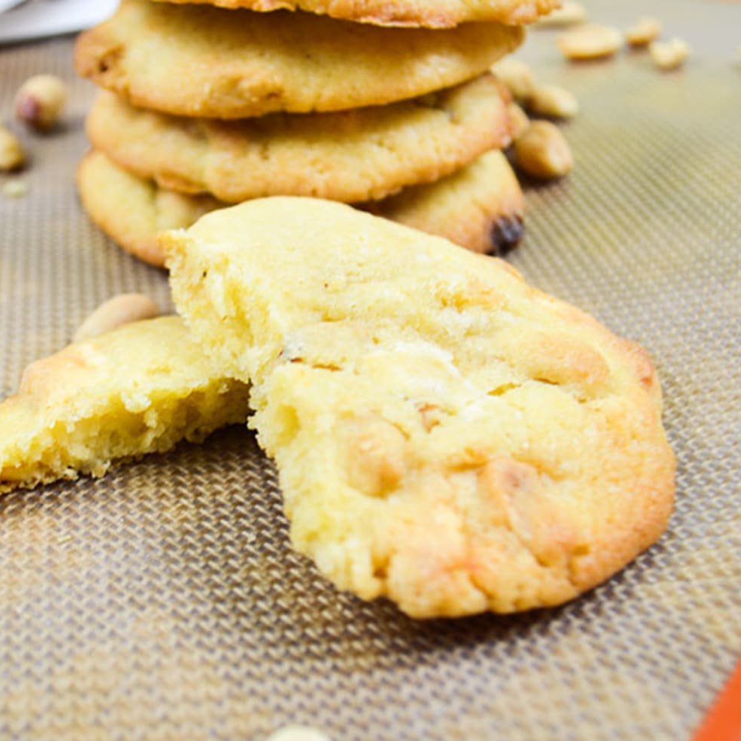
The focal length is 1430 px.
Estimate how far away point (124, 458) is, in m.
0.207
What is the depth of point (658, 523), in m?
0.180
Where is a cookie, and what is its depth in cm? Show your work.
Position in the image: (429, 408)
Opposite edges: (165, 234), (634, 553)
Span in the image = √((634 - 165)² + (553 - 234)²) = 567 px
True span ≈ 7.3 cm
Distance from the camera = focal length × true span / span in the image = 1430 × 7.3 / 567 = 18.4 cm
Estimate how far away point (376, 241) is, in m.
0.204
